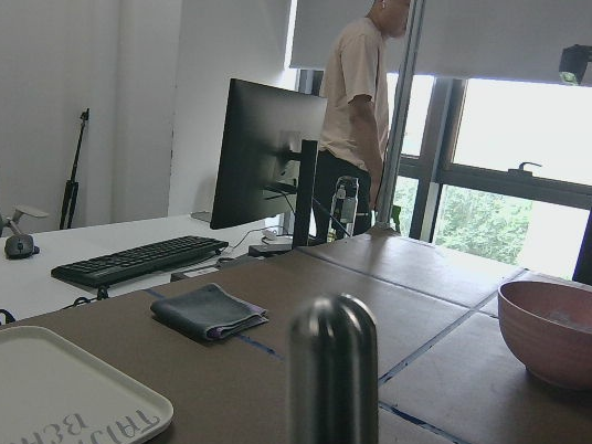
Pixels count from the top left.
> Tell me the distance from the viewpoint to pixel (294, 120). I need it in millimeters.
1326 mm
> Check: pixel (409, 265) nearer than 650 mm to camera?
Nope
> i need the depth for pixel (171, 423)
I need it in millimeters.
487 mm
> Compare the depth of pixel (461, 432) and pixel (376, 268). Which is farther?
Pixel (376, 268)
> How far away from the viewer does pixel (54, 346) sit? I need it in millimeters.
602 mm
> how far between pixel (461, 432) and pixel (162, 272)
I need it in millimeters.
846 mm
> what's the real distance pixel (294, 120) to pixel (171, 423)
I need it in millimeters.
961 mm
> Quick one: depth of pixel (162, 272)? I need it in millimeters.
1214 mm
